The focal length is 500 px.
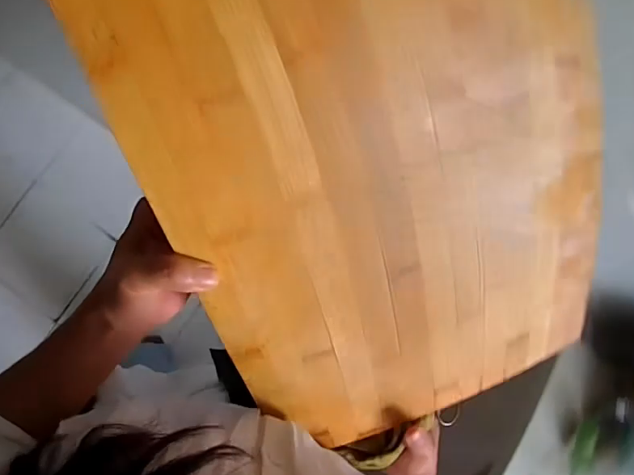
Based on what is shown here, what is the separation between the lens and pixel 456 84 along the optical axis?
0.261m

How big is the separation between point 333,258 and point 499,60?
153 mm

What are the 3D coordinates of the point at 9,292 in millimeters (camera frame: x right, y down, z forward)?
(-873, 191, 1241)

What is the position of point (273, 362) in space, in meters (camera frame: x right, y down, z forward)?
(-0.027, 0.089, 0.349)

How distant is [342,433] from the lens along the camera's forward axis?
16.41 inches

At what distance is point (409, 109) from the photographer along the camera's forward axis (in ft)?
0.863

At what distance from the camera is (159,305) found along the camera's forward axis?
30.7 centimetres

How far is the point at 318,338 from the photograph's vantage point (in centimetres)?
34.2

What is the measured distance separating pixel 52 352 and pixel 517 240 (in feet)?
1.138

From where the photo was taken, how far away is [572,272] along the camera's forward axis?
1.237 ft

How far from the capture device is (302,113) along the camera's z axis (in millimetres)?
250

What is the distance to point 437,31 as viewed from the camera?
0.797 feet

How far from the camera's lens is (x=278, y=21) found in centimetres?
22.2

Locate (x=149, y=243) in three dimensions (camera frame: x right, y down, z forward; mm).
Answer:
(-98, 4, 281)
